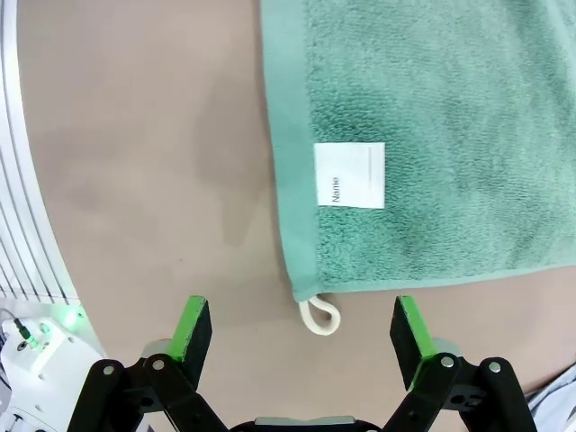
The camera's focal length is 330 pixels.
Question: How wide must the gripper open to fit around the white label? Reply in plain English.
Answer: I'd put it at 3.3 centimetres.

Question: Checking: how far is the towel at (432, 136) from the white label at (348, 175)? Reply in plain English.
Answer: 4.6 centimetres

